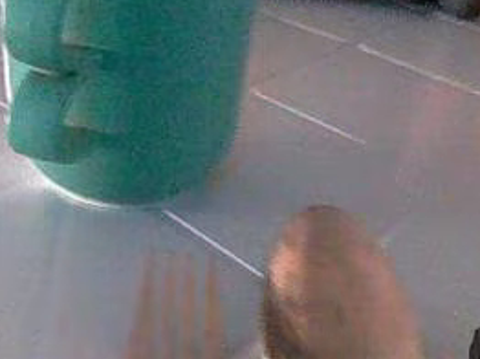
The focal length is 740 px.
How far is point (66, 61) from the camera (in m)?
0.199
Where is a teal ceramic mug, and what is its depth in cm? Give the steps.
Position in the image: (129, 26)
Edge pixels: (0, 19), (247, 48)
Apparent span = √((247 - 0)² + (48 - 19)²) = 249 px
Real span ≈ 7.3 cm
Distance from the camera = focal length × real span / apparent span = 740 × 7.3 / 249 = 21.7 cm
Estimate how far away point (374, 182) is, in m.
0.275
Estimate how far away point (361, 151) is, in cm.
29.8
